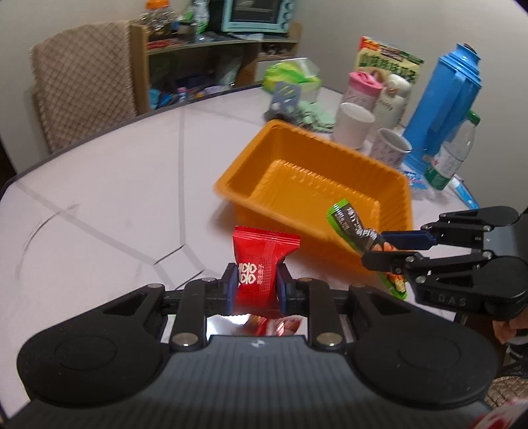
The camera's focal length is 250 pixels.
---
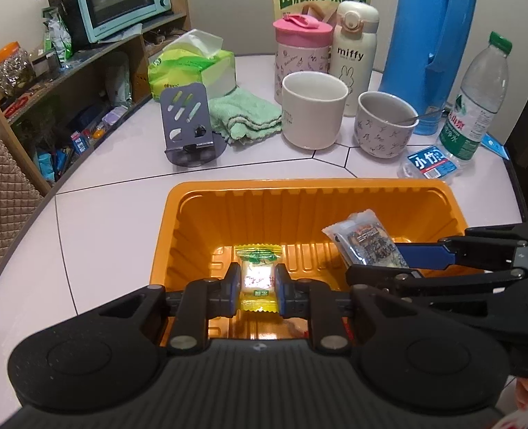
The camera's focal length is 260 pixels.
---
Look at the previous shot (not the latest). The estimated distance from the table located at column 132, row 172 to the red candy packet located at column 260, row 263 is 33.7 centimetres.
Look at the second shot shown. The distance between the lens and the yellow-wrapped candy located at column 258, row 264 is 15.9 centimetres.
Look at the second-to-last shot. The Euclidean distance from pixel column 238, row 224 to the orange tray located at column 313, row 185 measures 16.2 centimetres.
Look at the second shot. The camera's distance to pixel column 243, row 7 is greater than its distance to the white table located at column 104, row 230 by 54.1 centimetres.
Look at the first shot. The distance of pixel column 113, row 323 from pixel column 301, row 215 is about 33.8 centimetres.
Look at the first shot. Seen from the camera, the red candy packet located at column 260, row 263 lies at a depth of 14.9 centimetres.
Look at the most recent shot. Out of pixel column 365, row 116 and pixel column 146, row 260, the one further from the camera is pixel column 365, row 116.
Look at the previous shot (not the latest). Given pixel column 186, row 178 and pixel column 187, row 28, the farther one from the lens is pixel column 187, row 28.
